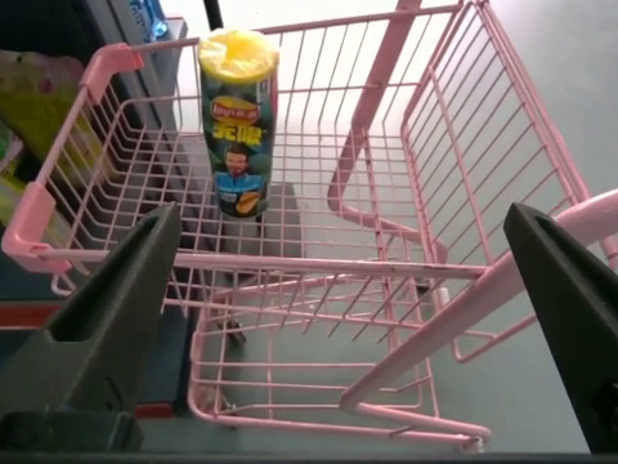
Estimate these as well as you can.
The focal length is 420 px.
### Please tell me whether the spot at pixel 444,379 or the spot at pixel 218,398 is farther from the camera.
The spot at pixel 444,379.

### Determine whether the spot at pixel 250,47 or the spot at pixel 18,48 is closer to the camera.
The spot at pixel 250,47.

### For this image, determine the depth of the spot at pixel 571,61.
163.6 centimetres.

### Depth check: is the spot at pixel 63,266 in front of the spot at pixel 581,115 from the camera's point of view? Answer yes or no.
Yes.

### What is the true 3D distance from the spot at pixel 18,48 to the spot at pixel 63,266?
34.4 centimetres.

